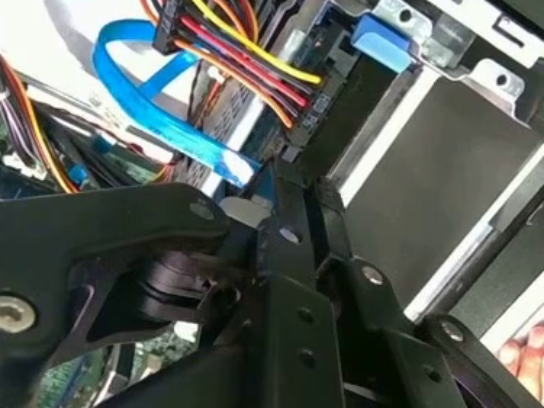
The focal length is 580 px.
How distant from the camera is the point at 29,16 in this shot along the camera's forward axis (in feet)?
0.979

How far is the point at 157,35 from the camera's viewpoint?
0.556 feet

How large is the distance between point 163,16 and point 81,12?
15.7 cm

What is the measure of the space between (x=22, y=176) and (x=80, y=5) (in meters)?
0.096

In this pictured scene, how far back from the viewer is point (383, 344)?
0.335 feet

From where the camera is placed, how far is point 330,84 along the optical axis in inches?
6.47

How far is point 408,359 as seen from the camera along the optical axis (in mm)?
96

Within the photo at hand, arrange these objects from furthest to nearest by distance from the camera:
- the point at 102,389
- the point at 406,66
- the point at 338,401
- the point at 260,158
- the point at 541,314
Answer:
the point at 541,314
the point at 102,389
the point at 260,158
the point at 406,66
the point at 338,401

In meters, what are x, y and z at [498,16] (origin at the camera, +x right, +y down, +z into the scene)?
(0.059, -0.048, 0.152)

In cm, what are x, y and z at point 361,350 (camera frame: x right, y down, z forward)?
(1.7, 2.8, 10.9)

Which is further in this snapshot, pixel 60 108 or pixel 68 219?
pixel 60 108

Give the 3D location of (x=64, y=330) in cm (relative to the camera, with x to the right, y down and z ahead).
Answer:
(-2.7, 1.7, 7.4)

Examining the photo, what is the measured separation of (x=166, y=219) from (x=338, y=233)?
5.2cm

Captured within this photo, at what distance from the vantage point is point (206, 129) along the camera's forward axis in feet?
0.807

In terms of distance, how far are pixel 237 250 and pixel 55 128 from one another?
0.566 feet

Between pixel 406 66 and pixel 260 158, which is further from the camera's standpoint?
pixel 260 158

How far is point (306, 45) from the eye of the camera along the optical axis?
0.172m

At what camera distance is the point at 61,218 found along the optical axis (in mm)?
91

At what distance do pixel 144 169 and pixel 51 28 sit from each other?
0.288ft

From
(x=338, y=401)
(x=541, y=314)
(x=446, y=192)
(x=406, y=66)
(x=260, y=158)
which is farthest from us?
(x=541, y=314)

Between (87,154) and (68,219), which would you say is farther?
(87,154)

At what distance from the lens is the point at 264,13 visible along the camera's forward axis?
0.240 meters
